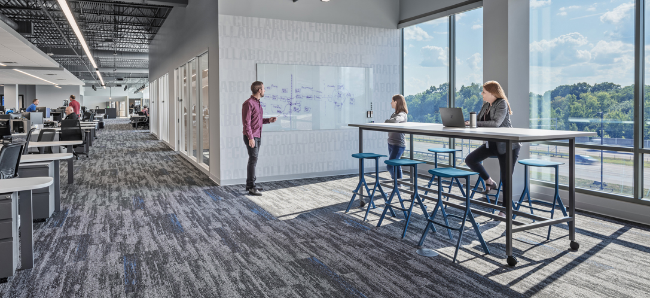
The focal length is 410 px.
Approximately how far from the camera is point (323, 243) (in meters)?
3.70

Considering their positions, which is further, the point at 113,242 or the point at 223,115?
the point at 223,115

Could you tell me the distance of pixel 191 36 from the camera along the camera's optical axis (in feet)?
26.9

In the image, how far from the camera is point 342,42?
729 cm

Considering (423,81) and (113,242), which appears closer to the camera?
(113,242)

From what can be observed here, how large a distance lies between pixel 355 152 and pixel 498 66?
3.04 meters

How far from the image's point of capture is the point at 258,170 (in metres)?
6.69

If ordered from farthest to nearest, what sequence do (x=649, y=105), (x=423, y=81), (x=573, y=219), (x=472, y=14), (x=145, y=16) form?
(x=145, y=16), (x=423, y=81), (x=472, y=14), (x=649, y=105), (x=573, y=219)

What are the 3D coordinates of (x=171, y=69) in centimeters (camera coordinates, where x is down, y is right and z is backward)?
(-209, -406, -1087)

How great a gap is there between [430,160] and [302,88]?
258 cm

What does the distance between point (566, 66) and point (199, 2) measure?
6.02 meters

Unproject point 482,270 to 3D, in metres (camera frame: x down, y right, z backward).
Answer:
(0.90, 1.17, -3.06)

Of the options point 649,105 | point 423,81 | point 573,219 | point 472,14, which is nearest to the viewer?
point 573,219

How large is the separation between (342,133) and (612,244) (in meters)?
4.53

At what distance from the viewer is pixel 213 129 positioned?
22.3ft

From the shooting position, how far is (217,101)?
21.2 ft

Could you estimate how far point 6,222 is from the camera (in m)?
2.77

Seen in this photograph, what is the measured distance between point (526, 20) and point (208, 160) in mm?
5944

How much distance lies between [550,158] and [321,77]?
3.73 metres

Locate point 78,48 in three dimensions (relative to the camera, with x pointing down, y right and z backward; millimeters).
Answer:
(-4266, -10493, -17516)

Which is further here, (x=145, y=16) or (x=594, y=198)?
(x=145, y=16)

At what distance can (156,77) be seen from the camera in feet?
46.8

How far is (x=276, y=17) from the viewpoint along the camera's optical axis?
666 cm
